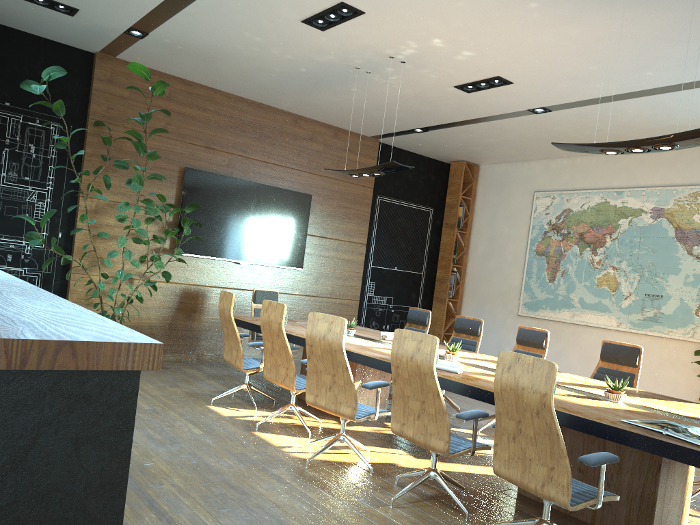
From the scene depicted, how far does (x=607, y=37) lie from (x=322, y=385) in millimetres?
3801

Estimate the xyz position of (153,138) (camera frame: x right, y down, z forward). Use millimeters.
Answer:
(-2515, -1946, 7748)

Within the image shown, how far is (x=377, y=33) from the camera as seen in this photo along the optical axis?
224 inches

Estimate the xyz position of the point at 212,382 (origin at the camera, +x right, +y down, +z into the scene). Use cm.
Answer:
(-160, 107, 703)

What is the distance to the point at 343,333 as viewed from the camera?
4.27 metres

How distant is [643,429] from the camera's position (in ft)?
10.7

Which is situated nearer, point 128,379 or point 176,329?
point 128,379

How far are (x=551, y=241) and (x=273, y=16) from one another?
591 cm

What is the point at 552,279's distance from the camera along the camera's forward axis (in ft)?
31.4

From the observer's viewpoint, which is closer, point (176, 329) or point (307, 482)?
point (307, 482)

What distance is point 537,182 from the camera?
9.97 metres

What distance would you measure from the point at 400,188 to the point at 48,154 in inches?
219

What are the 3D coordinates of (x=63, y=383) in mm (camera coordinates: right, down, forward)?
(-542, 175, 1145)

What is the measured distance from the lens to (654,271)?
27.3 ft

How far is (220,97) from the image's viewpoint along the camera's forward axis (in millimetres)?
8241

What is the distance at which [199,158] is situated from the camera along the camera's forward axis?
8143 millimetres

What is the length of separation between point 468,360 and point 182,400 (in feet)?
9.18

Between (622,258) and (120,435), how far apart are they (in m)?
8.70

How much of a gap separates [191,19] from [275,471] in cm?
438

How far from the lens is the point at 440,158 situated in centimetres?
1086

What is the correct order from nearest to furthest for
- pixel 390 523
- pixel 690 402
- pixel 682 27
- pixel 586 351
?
1. pixel 390 523
2. pixel 690 402
3. pixel 682 27
4. pixel 586 351

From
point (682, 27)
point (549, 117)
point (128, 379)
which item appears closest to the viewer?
point (128, 379)

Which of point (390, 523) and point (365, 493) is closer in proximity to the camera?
point (390, 523)
